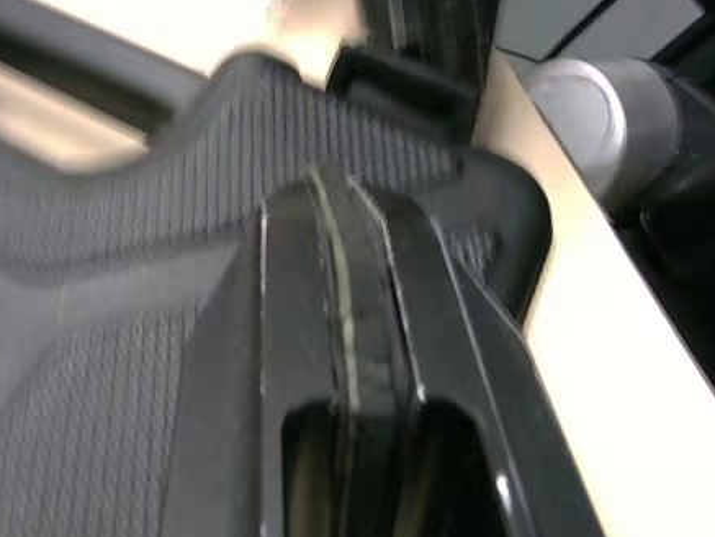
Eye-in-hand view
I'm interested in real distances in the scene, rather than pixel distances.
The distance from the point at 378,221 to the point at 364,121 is 51 mm.
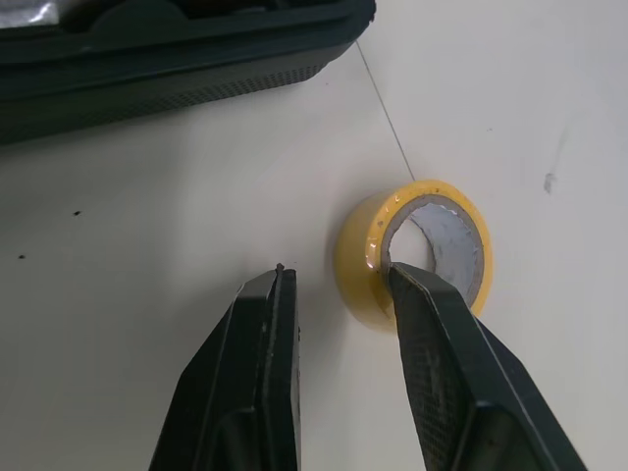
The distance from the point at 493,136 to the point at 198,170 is 114 mm.
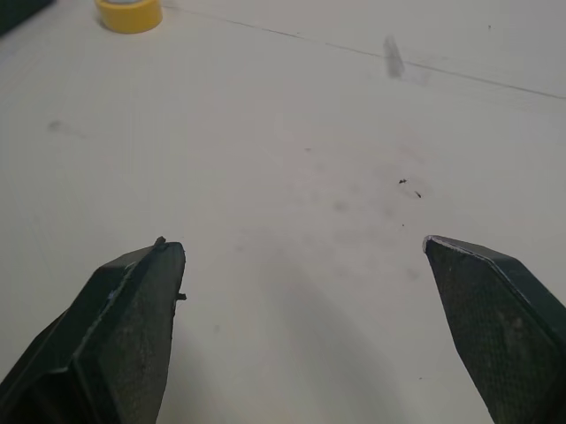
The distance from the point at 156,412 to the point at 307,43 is 248 mm.
